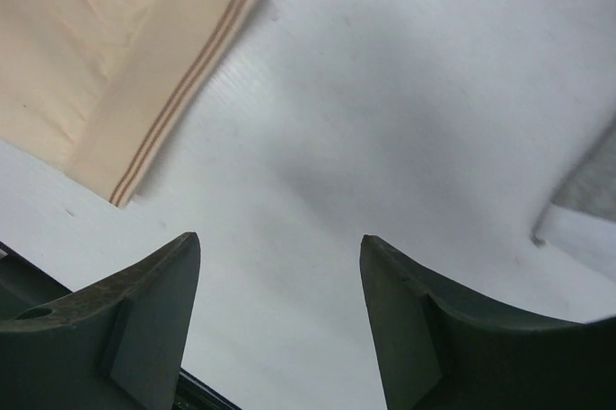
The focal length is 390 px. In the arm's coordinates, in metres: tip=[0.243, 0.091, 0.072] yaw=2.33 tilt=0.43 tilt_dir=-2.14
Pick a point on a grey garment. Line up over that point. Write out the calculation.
Grey garment: pixel (615, 189)
Spot straight below the gripper: (293, 175)
Offset right in the image ≈ 0.155 m
Offset up in the image ≈ 0.005 m, ignoring height (the point only appears below the landing spot because of the viewpoint)
Image right, in the arm's axes = (cos(yaw), sin(yaw)) = (cos(2.33), sin(2.33)) = (-0.688, 0.725)
Image up, in the arm's axes = (-sin(yaw), cos(yaw)) = (-0.725, -0.688)
Move = offset right * image right + offset up * image up = 0.155 * (-0.688, 0.725) + 0.005 * (-0.725, -0.688) = (-0.110, 0.109) m
New position = tip + move = (0.243, 0.091) + (-0.110, 0.109) = (0.133, 0.200) m
Distance to move = sqrt((-0.110)^2 + 0.109^2) = 0.155 m
Lined up already (within 0.02 m)? 0.155 >= 0.02, so no
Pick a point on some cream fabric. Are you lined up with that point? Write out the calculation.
Cream fabric: pixel (68, 62)
Spot straight below the gripper: (293, 175)
Offset right in the image ≈ -0.112 m
Offset up in the image ≈ 0.056 m
Image right, in the arm's axes = (cos(yaw), sin(yaw)) = (cos(2.33), sin(2.33)) = (-0.688, 0.725)
Image up, in the arm's axes = (-sin(yaw), cos(yaw)) = (-0.725, -0.688)
Move = offset right * image right + offset up * image up = -0.112 * (-0.688, 0.725) + 0.056 * (-0.725, -0.688) = (0.036, -0.120) m
New position = tip + move = (0.243, 0.091) + (0.036, -0.120) = (0.279, -0.029) m
Distance to move = sqrt(0.036^2 + (-0.120)^2) = 0.125 m
Lined up (within 0.02 m)? 0.125 >= 0.02, so no
